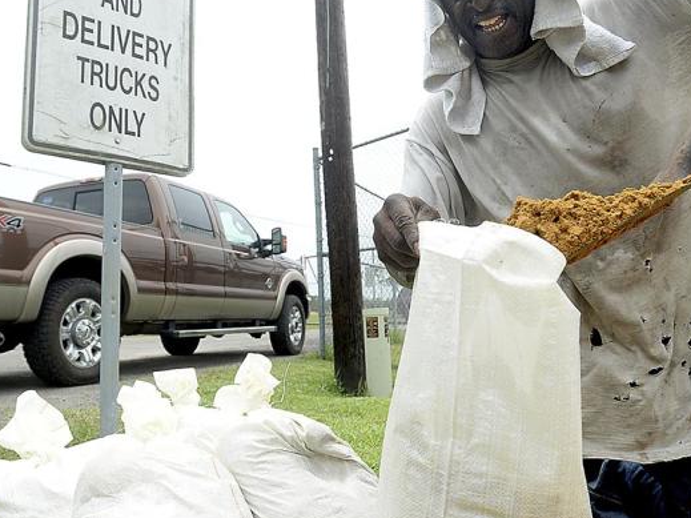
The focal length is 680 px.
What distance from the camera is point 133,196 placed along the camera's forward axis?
6582mm

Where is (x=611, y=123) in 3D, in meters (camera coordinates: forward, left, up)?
(1.71, -0.66, 0.34)

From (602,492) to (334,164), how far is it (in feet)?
11.7

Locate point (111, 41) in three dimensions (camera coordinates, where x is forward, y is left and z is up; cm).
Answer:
(248, 86, 80)

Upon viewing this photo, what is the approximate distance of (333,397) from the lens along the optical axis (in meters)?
4.94

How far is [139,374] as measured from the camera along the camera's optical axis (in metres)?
6.70

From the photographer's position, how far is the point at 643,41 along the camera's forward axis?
5.68 ft

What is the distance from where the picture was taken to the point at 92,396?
471 centimetres

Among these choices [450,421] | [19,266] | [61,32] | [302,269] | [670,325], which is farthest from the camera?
[302,269]

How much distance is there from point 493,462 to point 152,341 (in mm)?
14723

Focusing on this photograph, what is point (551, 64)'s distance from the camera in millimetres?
1815

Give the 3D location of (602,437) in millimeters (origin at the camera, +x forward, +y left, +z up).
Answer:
(1729, -654, -457)

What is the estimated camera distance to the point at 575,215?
1252 millimetres

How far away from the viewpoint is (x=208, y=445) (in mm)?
1710

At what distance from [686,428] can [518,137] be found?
84cm

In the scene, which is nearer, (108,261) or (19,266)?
(108,261)

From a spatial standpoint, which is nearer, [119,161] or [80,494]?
[80,494]

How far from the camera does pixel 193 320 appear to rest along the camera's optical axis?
682 centimetres

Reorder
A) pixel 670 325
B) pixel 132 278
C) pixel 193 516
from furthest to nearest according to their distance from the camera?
pixel 132 278, pixel 670 325, pixel 193 516

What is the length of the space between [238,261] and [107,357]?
5.00 metres

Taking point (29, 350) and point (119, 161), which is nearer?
point (119, 161)

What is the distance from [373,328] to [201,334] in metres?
2.19

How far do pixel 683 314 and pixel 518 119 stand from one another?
0.64m
